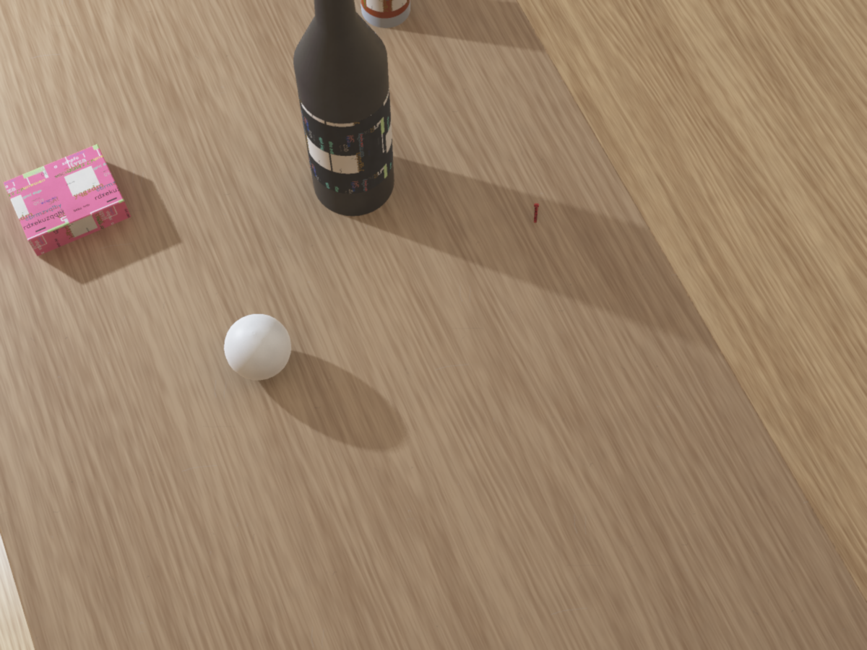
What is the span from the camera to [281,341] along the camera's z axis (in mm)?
1074

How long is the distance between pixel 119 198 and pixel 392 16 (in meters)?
0.33

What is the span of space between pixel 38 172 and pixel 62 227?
0.207ft

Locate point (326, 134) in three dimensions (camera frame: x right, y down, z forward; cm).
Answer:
(-8.9, -15.9, 106.2)

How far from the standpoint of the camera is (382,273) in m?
1.15

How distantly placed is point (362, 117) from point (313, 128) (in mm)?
50

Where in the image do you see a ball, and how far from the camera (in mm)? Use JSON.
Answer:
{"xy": [257, 347], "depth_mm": 1063}

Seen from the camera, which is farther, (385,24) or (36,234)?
(385,24)

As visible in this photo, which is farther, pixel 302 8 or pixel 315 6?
pixel 302 8

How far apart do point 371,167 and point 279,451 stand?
25.8cm

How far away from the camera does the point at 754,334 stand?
6.349ft

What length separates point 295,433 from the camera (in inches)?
42.81

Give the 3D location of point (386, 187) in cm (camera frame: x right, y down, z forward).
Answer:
(-4.3, -12.6, 116.6)

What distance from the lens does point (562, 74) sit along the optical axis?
214.1cm

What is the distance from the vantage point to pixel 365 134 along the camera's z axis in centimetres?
106.5

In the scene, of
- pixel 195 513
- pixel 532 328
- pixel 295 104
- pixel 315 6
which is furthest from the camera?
pixel 295 104

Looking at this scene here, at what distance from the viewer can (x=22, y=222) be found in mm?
1142

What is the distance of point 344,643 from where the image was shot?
1012mm
